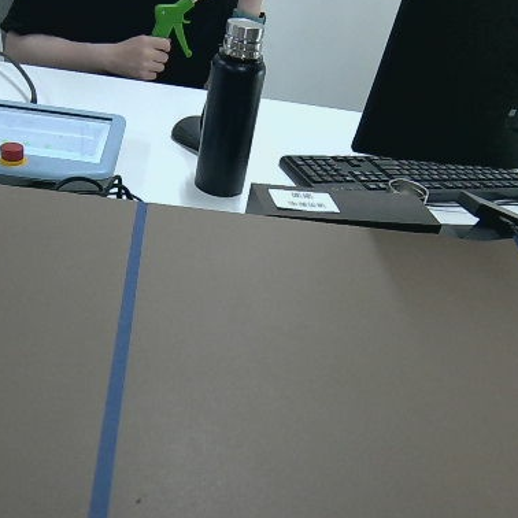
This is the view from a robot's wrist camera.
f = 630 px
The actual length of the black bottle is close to 22.7 cm.
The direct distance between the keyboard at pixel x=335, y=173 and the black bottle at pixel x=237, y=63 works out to 25.3 cm.
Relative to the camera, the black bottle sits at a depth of 78.8 cm.
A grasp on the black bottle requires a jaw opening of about 6.6 cm.
